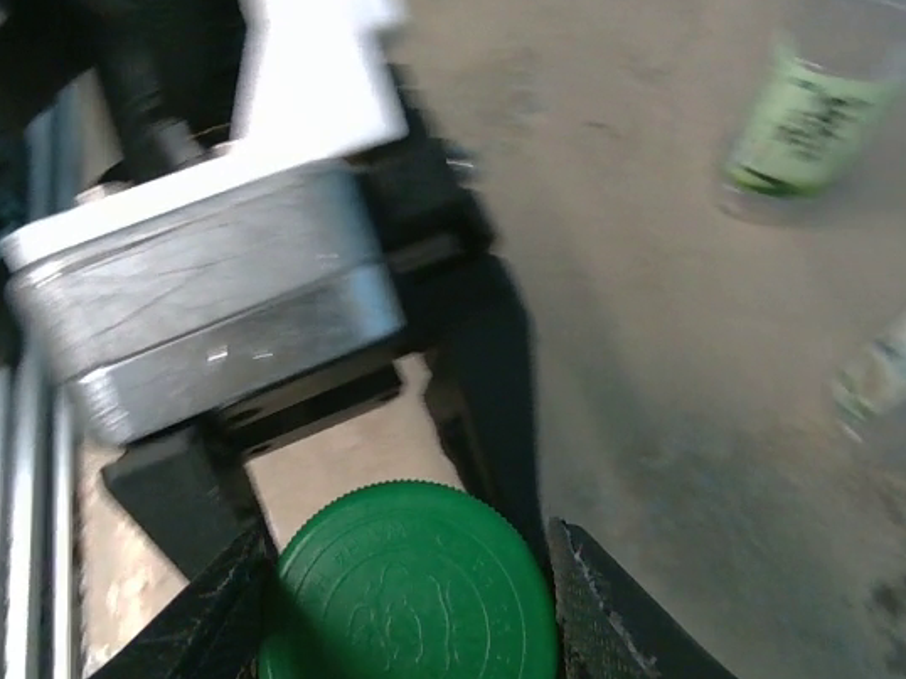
Prompt: Find a green cap. Give the pixel, then the depth in inches.
Response: column 410, row 620, 3.1 inches

